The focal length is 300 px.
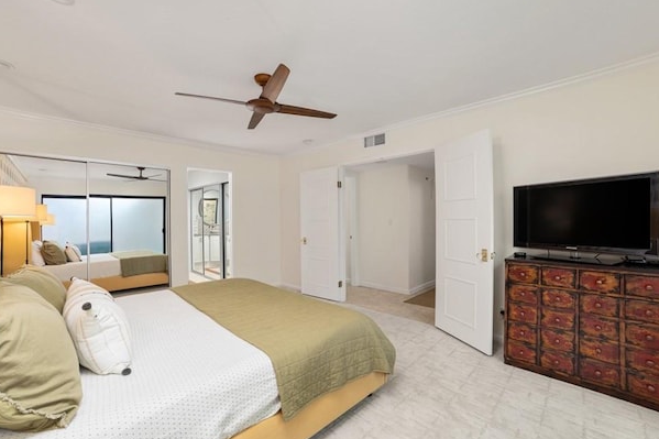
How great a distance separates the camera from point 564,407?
2003 mm

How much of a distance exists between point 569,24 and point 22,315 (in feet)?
10.6

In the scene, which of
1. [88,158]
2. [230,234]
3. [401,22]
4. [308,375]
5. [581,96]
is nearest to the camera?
[308,375]

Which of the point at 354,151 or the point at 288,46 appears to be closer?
the point at 288,46

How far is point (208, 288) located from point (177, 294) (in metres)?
0.26

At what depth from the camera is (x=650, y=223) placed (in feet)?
6.77

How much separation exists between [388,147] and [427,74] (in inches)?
59.8

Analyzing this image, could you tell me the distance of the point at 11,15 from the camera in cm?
177

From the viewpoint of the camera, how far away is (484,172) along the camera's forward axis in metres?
2.81

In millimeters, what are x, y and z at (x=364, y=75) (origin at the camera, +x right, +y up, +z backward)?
(303, 1241, -2555)

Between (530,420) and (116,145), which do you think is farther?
(116,145)

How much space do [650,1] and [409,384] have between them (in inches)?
114

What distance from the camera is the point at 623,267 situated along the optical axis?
206cm

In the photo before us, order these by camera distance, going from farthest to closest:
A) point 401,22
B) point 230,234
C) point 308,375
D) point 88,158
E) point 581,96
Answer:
point 230,234 → point 88,158 → point 581,96 → point 401,22 → point 308,375

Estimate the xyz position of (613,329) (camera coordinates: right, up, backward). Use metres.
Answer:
(2.01, -0.78, -2.09)

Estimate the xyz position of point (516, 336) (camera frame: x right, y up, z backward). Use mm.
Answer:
(1603, -1000, -2525)

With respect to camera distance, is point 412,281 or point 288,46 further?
point 412,281

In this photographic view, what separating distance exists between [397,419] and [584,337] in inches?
61.3

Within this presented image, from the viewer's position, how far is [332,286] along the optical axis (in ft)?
15.2

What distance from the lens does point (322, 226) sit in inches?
188

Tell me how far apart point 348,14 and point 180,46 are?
120 cm

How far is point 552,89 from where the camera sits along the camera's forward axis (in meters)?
2.74

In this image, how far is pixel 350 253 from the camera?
583 centimetres
